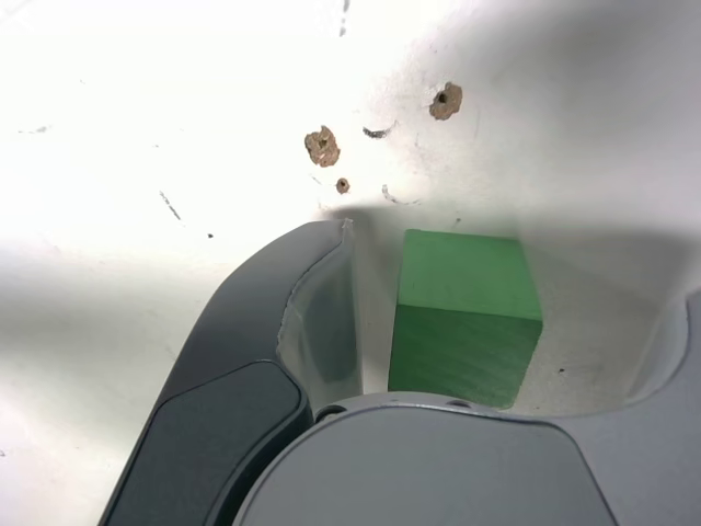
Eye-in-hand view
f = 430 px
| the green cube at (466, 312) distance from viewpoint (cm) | 11.1 |
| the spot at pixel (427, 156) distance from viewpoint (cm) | 13.0 |
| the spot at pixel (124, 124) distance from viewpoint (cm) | 14.0 |
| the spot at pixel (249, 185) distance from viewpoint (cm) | 14.6 |
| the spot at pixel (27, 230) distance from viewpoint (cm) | 17.6 |
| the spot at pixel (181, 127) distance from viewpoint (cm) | 13.8 |
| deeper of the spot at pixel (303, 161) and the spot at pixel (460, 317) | spot at pixel (303, 161) |
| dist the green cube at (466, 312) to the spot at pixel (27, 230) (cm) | 17.8 |
